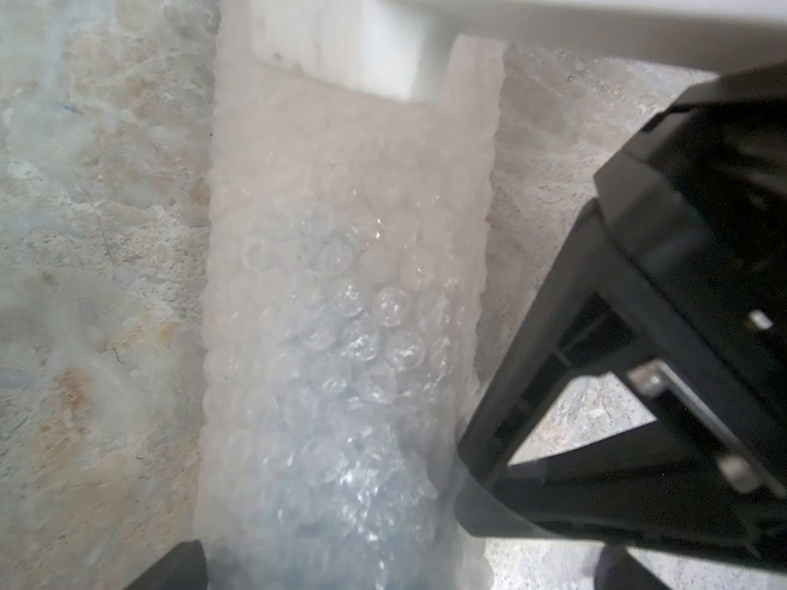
fingertip move to the bubble wrap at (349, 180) = 1.4cm to the left; 7.0cm up; 4.0cm forward.
